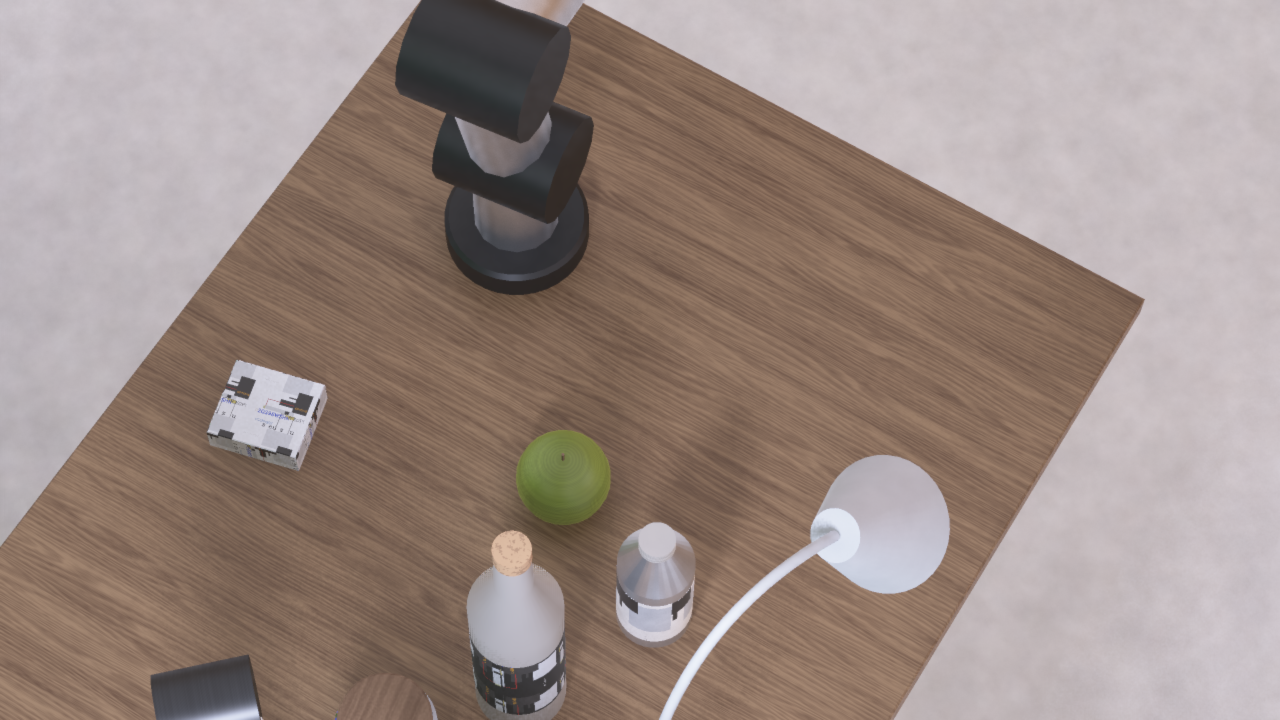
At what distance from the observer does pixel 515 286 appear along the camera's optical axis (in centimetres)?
261.9

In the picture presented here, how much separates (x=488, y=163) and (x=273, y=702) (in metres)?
0.482

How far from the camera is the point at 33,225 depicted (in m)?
3.615

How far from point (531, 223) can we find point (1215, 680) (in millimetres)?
1197

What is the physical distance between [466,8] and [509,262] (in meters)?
0.368

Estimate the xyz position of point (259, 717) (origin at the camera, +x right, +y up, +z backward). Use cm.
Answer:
(-26.0, -24.5, -202.9)

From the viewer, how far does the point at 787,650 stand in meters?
2.493

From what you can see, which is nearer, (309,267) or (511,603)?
(511,603)

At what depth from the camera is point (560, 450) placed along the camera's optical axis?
2.491 m

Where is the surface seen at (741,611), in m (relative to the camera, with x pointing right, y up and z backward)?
(0.072, -0.179, -2.116)

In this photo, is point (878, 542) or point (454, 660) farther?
point (454, 660)

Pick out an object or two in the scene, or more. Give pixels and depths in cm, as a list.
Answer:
- box (267,415): 255.1 cm

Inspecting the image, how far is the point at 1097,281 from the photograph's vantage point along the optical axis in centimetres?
265.2

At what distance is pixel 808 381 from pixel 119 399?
60.2 cm

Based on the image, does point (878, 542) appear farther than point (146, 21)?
No

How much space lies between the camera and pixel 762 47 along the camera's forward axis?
3.741 metres

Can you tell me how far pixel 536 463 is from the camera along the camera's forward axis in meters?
2.490

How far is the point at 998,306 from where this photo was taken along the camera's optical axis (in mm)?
2639
